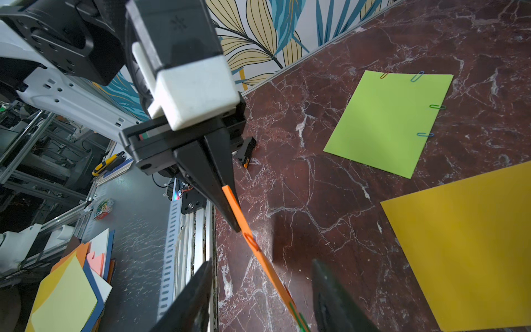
Would the lime green document remain out ahead of the end effector after it moves 0.6 m forward? (yes/no)
no
Where does the lime green document sit, left or right, with respect to the gripper?
right
